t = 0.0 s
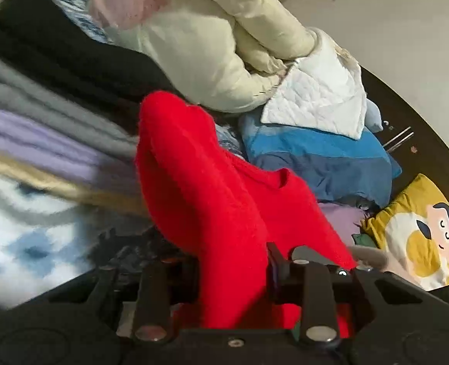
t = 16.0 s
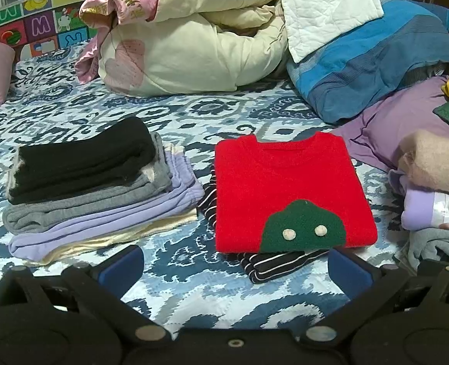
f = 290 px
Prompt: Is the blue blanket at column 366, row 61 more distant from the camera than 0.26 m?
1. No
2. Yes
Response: 2. Yes

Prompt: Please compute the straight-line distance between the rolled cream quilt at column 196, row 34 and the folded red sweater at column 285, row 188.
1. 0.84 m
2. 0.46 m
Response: 2. 0.46 m

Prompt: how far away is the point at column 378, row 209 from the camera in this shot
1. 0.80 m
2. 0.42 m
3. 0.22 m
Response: 2. 0.42 m

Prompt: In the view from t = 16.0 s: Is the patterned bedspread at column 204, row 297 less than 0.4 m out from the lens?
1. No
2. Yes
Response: 2. Yes

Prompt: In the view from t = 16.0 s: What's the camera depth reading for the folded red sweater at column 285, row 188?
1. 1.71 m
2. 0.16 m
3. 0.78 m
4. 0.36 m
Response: 4. 0.36 m

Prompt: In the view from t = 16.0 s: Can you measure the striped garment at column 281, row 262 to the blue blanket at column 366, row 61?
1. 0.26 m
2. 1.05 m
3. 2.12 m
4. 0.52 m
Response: 4. 0.52 m

